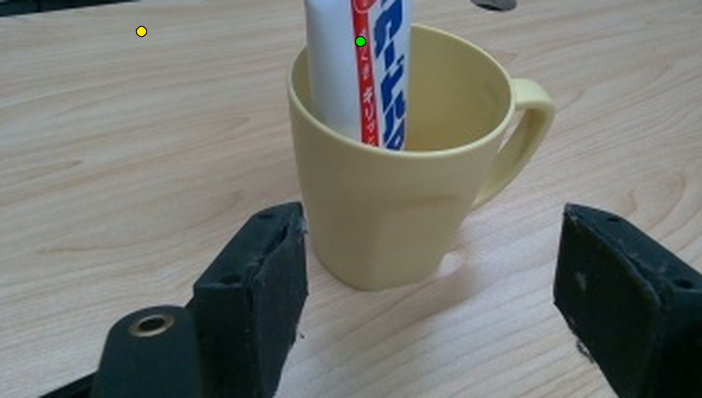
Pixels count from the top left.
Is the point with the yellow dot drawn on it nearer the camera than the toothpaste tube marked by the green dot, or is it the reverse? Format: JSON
{"result": "toothpaste tube marked by the green dot"}
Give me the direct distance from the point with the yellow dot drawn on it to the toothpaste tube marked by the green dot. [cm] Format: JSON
{"result_cm": 29.6}
